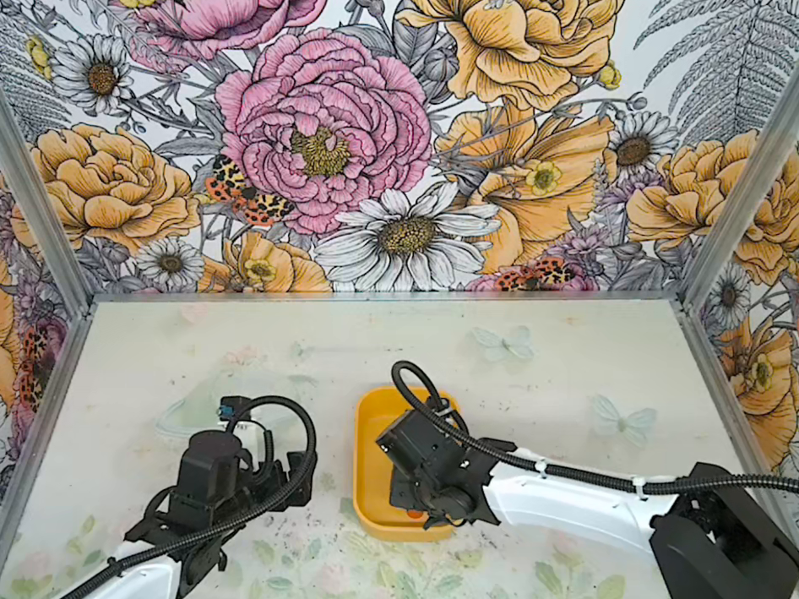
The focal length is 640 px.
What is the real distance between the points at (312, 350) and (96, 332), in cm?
40.7
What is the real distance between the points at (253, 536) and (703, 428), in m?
0.75
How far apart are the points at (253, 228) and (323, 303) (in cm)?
20.0
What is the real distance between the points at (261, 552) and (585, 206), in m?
0.79
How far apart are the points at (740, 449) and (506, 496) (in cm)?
65.0
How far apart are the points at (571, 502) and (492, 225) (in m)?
0.70
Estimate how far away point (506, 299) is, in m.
1.28
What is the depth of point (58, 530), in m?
0.93
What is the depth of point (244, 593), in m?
0.88
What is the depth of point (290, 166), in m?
1.06
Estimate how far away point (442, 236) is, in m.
1.17
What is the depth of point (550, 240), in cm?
119.0
